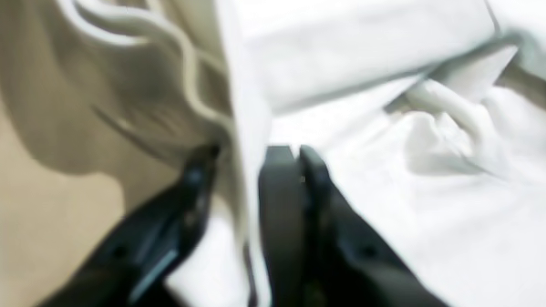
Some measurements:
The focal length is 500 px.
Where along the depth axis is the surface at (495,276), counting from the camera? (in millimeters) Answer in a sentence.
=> The surface at (495,276) appears at a camera distance of 222 millimeters.
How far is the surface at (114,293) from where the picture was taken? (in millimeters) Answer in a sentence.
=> The z-distance from the camera to the surface at (114,293) is 73 millimeters.
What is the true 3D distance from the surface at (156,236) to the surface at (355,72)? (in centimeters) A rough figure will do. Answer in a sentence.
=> The actual distance between the surface at (156,236) and the surface at (355,72) is close to 13 centimeters.
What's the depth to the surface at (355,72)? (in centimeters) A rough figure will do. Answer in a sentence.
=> From where the picture was taken, the surface at (355,72) is about 20 centimeters away.
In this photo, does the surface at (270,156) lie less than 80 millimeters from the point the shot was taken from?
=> no
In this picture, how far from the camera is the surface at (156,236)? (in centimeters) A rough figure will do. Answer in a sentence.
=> From the lens, the surface at (156,236) is about 9 centimeters away.
